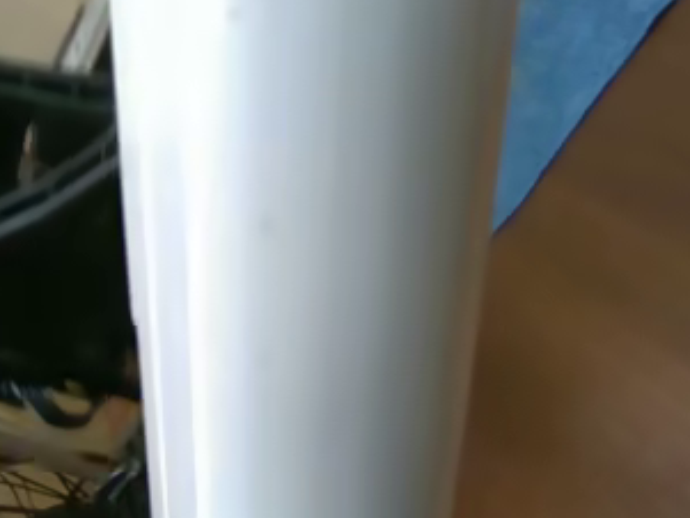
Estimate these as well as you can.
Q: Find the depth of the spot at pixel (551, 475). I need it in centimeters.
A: 37.8 cm
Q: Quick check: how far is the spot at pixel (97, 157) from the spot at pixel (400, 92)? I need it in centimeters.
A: 12.1 cm
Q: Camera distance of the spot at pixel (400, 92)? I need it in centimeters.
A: 4.9 cm
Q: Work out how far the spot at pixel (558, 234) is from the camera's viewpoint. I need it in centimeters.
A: 44.1 cm
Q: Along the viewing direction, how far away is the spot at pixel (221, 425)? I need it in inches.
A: 2.2 in
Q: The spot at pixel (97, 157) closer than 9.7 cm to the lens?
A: no
